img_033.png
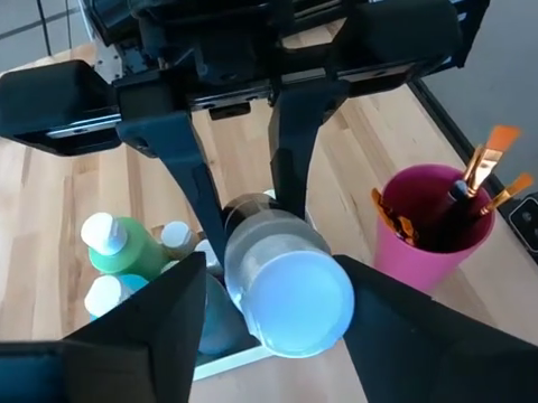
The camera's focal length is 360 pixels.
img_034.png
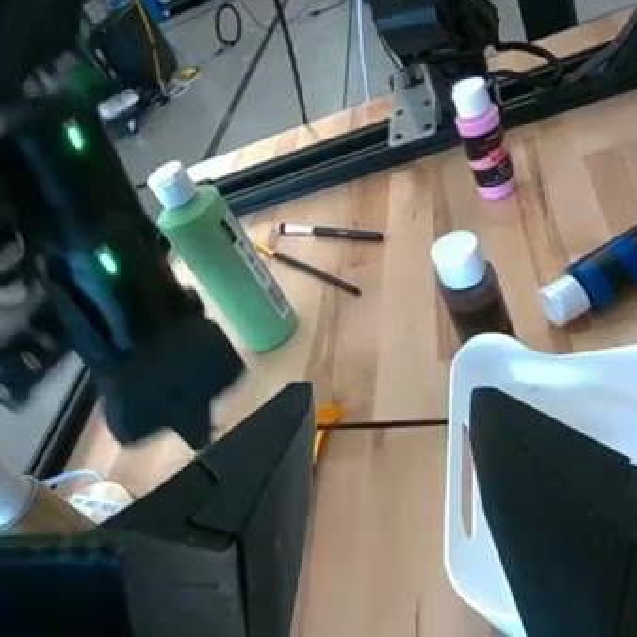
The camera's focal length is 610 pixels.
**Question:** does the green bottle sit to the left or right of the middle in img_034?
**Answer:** Left

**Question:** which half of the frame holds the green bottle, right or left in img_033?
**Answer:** Left

